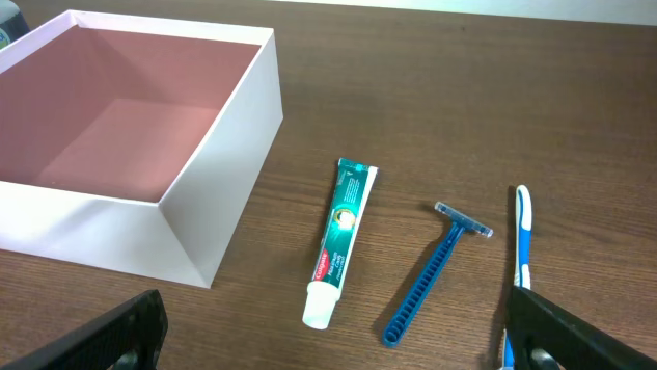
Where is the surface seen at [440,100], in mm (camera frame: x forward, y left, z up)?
(378, -126, 95)

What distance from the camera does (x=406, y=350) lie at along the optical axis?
203 mm

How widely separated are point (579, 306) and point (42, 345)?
0.34m

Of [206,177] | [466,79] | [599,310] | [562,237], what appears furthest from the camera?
[466,79]

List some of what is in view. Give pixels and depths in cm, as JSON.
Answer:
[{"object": "blue razor", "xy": [434, 271], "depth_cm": 23.1}, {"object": "toothpaste tube", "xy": [340, 238], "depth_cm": 23.3}, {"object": "blue toothbrush", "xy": [522, 237], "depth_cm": 24.5}]

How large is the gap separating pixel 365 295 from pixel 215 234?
109 mm

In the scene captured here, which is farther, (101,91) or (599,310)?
(101,91)

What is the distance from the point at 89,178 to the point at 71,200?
14.9 centimetres

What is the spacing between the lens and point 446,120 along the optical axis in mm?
354

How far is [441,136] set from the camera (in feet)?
1.10

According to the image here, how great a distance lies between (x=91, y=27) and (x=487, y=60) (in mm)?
446

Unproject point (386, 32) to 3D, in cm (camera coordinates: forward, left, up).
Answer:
(49.1, -8.5, 22.2)

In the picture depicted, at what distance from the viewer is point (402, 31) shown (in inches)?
19.46

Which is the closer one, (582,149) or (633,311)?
(633,311)

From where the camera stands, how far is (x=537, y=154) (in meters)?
0.32

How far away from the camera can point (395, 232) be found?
0.852 ft

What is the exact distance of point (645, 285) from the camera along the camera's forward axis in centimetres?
23.3

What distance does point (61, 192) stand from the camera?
0.17 metres
